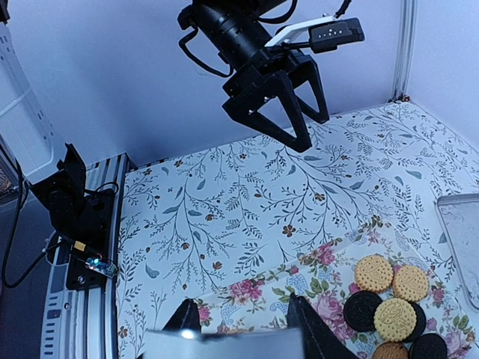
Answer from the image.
Prompt: camera frame (x right, y down, z forward): where is the golden round biscuit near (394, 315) relative to the fingertip point, in millimeters?
Response: (156, 88, 107)

